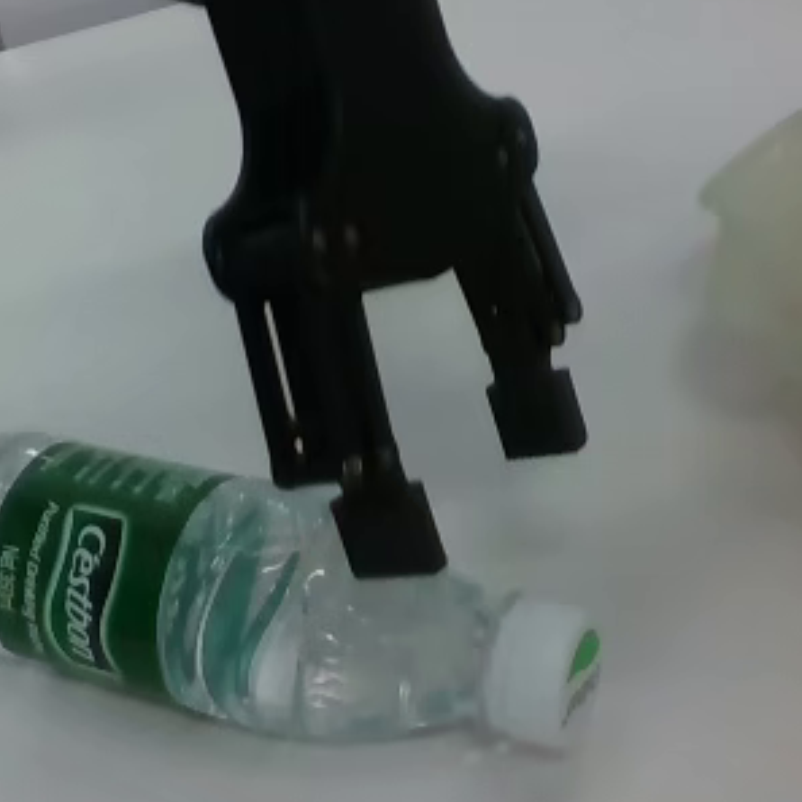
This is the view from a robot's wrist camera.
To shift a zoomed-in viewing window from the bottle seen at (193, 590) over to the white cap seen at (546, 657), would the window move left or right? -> right
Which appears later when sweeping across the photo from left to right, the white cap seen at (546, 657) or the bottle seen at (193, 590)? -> the white cap
